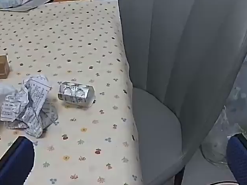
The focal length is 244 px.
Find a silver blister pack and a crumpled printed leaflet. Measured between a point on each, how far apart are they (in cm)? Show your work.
Silver blister pack: at (76, 94), depth: about 30.9 cm
Crumpled printed leaflet: at (32, 108), depth: about 27.0 cm
Gap in the image plane: about 4.8 cm
Depth gap = 30.9 - 27.0 = 3.9 cm
Total distance = sqrt(gap in the image plane^2 + depth gap^2) = sqrt(4.8^2 + 3.9^2) = 6.2 cm
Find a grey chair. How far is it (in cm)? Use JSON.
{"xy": [189, 53], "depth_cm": 66.7}
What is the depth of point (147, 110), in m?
0.750
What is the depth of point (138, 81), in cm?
83.5
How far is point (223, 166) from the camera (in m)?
1.032
